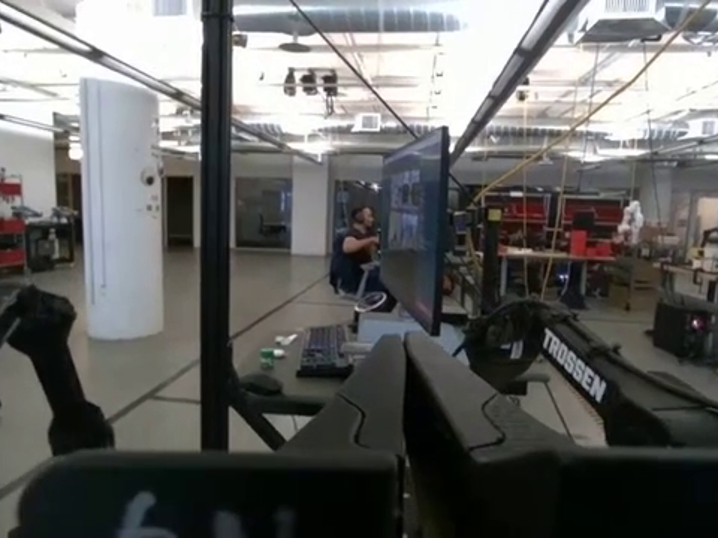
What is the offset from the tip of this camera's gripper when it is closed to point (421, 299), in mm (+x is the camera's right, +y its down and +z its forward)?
(133, 51, 1007)

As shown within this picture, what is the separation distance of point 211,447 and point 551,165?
529.4 centimetres

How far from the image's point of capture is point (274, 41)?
168.73 inches

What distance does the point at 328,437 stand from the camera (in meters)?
0.06

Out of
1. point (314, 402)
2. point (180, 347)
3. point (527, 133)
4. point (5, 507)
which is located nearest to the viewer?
point (314, 402)

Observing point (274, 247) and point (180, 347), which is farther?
point (274, 247)

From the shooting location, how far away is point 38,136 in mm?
5509

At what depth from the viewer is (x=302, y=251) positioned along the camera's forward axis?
19.185 feet

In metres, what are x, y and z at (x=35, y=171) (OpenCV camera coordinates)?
(-3.761, -1.136, 5.546)

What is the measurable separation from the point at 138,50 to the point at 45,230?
2874 mm

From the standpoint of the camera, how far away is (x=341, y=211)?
570.6 centimetres

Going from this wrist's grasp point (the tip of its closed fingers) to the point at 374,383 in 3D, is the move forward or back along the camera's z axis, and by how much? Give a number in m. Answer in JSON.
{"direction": "back", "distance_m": 0.032}

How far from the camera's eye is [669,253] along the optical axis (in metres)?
5.00

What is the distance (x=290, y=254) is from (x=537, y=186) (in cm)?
293.7

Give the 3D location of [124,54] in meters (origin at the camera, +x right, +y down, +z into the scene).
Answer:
(-1.884, -1.726, 3.864)

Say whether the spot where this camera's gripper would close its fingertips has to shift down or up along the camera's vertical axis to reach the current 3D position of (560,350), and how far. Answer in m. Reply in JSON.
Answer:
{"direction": "down", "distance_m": 0.060}

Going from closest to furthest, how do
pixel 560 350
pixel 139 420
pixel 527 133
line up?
pixel 560 350 < pixel 139 420 < pixel 527 133

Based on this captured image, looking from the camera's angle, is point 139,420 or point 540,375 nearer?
point 540,375

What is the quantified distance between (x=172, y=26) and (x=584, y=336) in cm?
401.4

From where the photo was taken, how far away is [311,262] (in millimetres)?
5860

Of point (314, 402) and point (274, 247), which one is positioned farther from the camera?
point (274, 247)

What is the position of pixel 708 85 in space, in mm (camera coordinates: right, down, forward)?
(3303, -1733, 4589)

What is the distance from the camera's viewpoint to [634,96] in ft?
16.11

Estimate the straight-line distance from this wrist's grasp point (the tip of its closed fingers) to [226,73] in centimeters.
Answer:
69.6

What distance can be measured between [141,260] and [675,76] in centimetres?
531.1

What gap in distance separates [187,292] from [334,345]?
4367 mm

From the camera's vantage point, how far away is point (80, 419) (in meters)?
0.78
